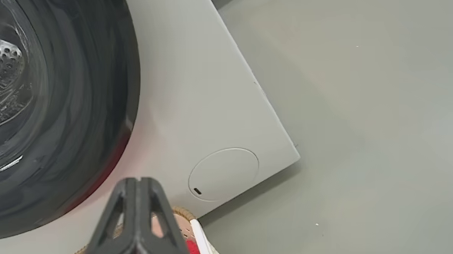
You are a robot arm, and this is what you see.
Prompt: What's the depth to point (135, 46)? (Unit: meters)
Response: 0.409 meters

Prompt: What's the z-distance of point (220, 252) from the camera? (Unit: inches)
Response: 24.0 inches

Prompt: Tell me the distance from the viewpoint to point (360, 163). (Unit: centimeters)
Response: 61.0 centimeters

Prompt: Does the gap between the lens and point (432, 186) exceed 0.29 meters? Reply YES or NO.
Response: YES

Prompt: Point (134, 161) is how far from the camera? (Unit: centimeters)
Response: 51.0 centimeters

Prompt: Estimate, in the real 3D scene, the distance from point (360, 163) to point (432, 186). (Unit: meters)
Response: 0.099 meters

